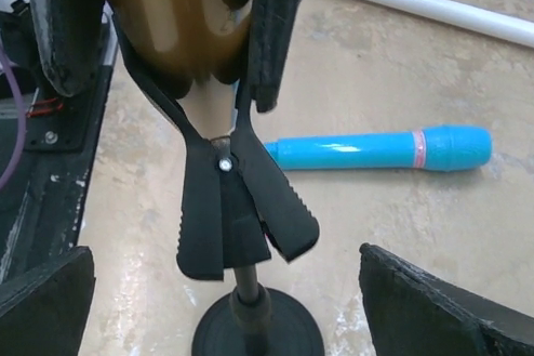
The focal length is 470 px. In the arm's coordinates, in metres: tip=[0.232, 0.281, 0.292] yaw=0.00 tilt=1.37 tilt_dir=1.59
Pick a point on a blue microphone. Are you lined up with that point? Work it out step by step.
Blue microphone: pixel (440, 148)
Where the gripper would land if lowered vertically: (225, 257)
Offset right in the image ≈ 0.180 m
Offset up in the image ≈ 0.195 m
Image right, in the arm's axes = (cos(yaw), sin(yaw)) = (cos(0.00), sin(0.00)) = (1.000, 0.000)
Image up, in the arm's axes = (-sin(yaw), cos(yaw)) = (0.000, 1.000)
Move = offset right · image right + offset up · image up = 0.180 · (1.000, 0.000) + 0.195 · (0.000, 1.000) = (0.180, 0.195) m
Target = tip + move = (0.232, 0.281) + (0.180, 0.195) = (0.412, 0.476) m
Distance to move = √(0.180² + 0.195²) = 0.265 m
Lined up (within 0.02 m)? 0.265 ≥ 0.02, so no
